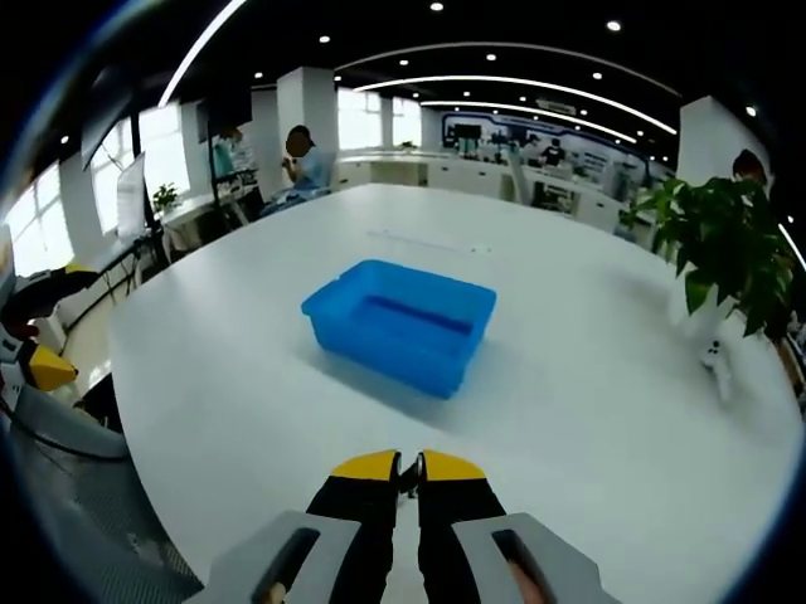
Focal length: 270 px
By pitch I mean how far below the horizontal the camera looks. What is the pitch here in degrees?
34
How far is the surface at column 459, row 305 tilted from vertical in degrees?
9
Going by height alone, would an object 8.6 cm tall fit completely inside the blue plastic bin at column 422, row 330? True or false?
false
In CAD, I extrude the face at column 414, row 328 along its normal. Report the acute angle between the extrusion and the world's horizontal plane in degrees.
88
